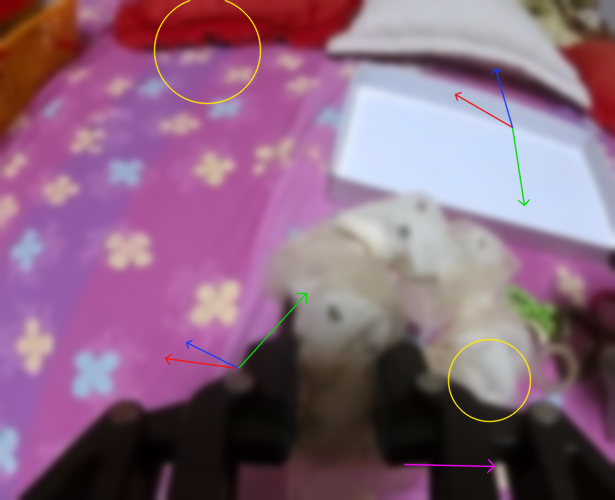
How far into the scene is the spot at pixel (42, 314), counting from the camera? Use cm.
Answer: 23.7 cm.
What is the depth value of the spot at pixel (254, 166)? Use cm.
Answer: 33.7 cm.
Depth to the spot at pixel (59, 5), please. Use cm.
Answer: 32.6 cm.
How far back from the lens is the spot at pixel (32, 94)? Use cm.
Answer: 37.0 cm.
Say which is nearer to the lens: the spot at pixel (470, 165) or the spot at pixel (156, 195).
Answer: The spot at pixel (156, 195).
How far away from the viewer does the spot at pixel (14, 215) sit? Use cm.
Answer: 28.3 cm.
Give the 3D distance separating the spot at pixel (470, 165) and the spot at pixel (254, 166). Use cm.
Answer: 22.3 cm.
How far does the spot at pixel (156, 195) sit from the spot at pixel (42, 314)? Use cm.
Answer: 14.4 cm.
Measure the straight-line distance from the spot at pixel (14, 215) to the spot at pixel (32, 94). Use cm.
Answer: 20.6 cm.
